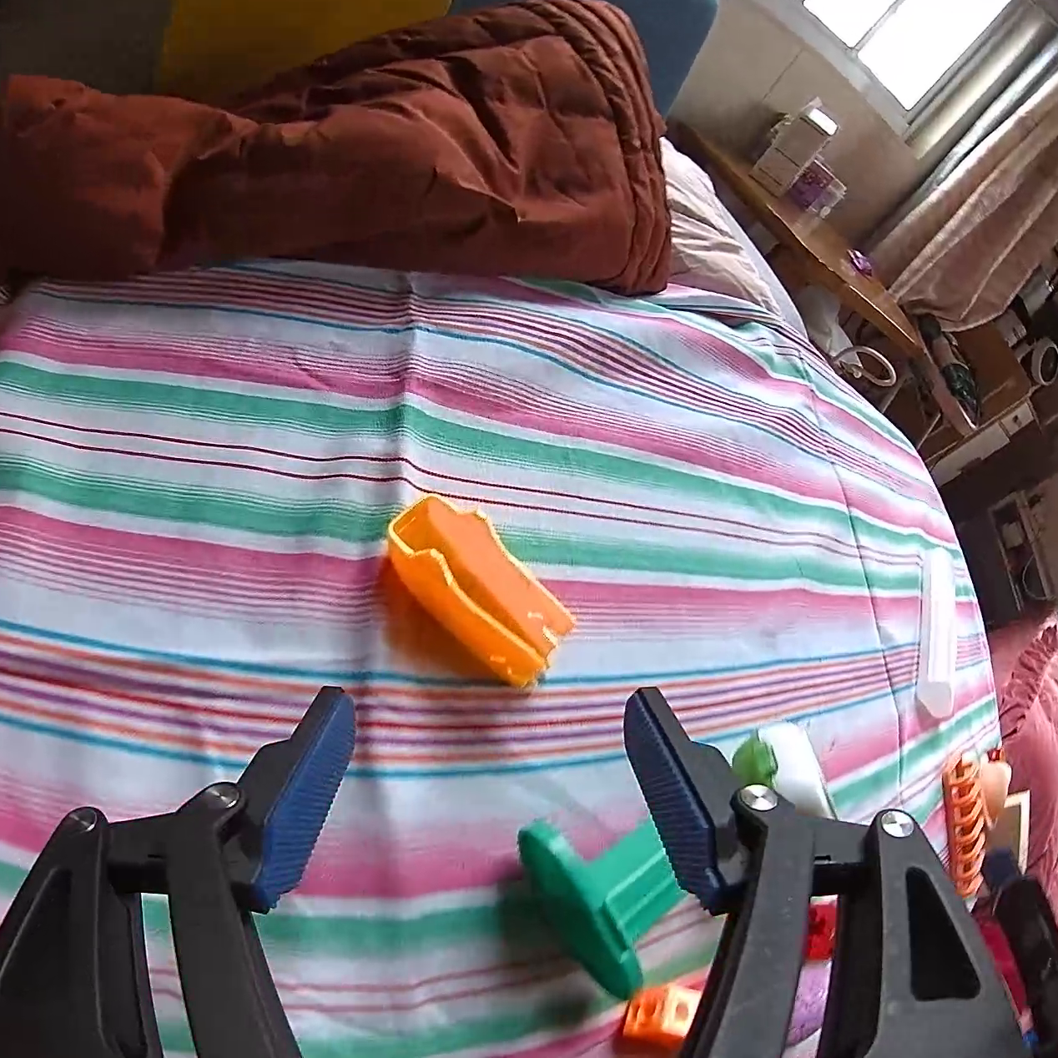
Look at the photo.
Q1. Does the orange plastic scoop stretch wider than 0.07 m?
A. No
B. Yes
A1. A

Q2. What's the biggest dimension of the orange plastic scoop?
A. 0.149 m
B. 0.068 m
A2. B

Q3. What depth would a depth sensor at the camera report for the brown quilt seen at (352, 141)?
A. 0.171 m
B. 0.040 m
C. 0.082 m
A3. A

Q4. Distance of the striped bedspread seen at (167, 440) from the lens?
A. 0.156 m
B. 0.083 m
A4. A

